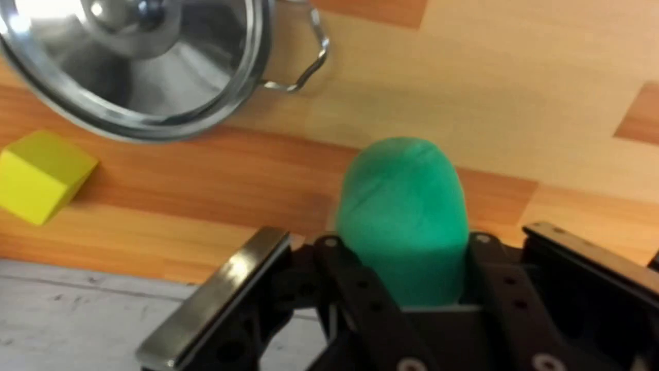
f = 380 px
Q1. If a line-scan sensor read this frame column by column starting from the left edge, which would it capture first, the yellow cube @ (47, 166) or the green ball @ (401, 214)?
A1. the yellow cube

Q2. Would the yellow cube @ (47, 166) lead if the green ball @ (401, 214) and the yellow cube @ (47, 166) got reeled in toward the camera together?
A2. no

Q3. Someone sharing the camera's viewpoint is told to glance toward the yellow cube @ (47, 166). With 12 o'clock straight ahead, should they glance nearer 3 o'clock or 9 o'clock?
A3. 9 o'clock

